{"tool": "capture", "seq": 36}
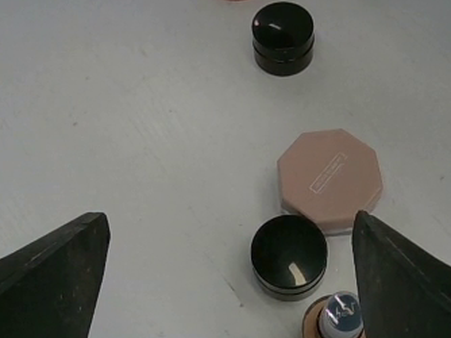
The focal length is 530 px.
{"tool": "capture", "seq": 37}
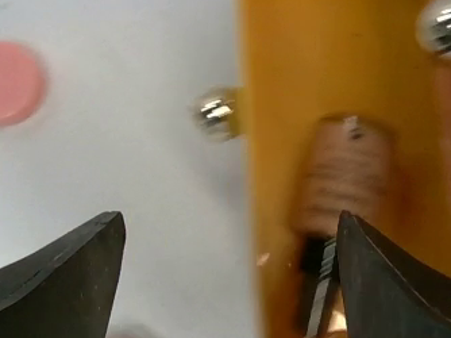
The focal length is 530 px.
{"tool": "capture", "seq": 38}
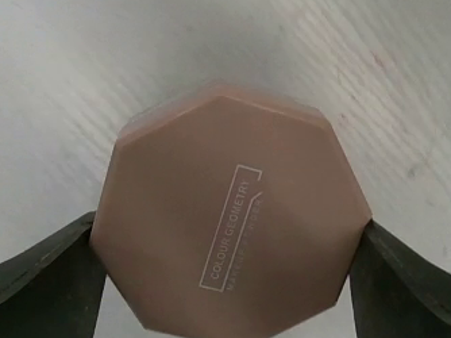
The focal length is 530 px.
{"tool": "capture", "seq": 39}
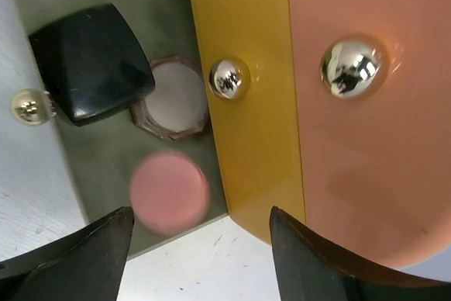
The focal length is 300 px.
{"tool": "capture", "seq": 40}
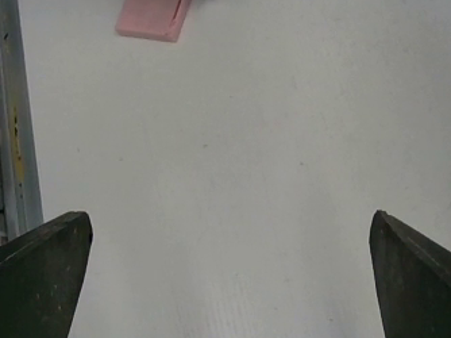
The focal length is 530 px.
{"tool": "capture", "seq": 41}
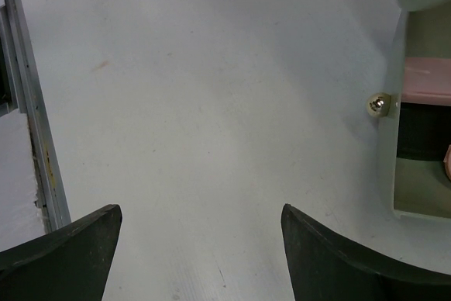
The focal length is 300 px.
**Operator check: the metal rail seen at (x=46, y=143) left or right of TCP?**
Left.

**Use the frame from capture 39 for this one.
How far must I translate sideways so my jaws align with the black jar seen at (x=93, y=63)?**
7.3 cm left.

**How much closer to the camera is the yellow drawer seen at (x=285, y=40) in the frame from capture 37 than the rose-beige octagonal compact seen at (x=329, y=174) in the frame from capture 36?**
7.4 cm.

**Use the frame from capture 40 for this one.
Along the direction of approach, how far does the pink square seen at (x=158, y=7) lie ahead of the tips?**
28.9 cm.

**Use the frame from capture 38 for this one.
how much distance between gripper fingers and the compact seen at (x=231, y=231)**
2.3 cm.

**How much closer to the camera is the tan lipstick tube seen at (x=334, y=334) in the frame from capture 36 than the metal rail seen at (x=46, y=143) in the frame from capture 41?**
19.8 cm.

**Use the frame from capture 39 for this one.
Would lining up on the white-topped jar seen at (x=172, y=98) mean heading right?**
No.

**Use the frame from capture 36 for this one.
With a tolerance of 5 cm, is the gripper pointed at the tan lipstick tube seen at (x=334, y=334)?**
No.

